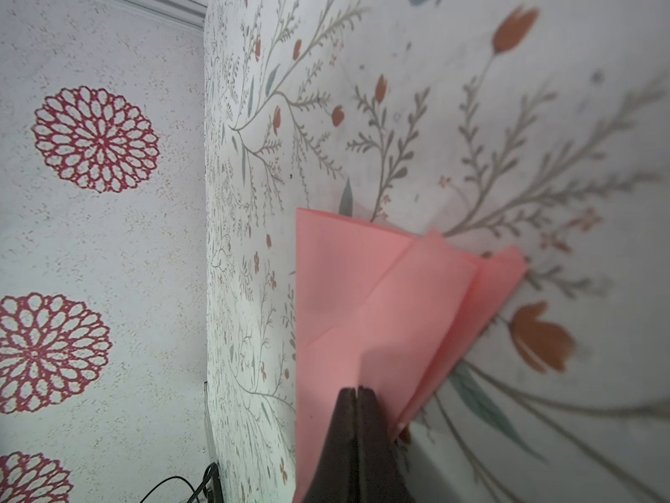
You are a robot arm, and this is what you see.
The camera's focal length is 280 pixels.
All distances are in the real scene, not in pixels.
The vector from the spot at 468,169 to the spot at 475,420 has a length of 0.053 metres.
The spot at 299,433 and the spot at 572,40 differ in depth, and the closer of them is the spot at 572,40.
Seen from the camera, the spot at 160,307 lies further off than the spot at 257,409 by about 0.388 metres.
